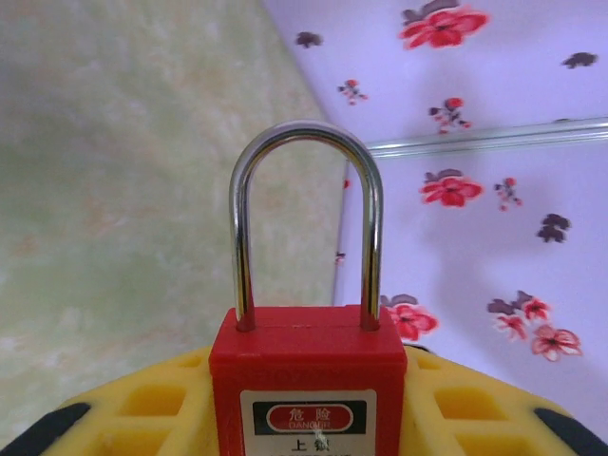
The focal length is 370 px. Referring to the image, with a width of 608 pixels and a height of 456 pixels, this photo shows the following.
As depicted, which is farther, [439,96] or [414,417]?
[439,96]

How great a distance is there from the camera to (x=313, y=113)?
654mm

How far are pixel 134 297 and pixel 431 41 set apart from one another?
54.1 centimetres

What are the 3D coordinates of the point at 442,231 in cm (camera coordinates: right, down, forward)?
(27.4, 0.7, 73.7)

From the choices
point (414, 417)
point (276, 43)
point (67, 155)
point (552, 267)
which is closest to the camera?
point (414, 417)

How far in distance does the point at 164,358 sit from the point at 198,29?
316mm

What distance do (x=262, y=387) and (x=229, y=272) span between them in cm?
35.1

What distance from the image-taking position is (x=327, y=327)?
8.1 cm

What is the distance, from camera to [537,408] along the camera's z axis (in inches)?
2.40

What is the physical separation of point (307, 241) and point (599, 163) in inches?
21.77

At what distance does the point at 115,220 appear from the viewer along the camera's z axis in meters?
0.280

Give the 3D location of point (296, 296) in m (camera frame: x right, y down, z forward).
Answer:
(-0.011, 0.107, 0.579)

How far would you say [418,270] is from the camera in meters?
0.730

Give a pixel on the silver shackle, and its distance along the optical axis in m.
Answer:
[306, 218], 0.619 m

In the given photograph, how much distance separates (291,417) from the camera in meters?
0.073

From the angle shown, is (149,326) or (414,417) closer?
(414,417)

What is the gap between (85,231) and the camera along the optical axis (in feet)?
0.845

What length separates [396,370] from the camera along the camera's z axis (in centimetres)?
7.0
